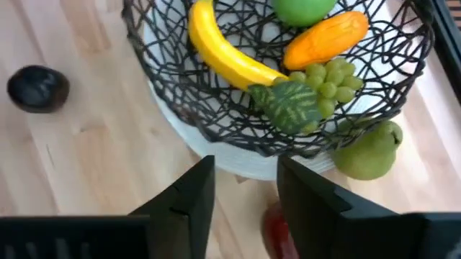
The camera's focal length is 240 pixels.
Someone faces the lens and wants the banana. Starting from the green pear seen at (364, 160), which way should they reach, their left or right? Right
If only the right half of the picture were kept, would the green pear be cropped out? No
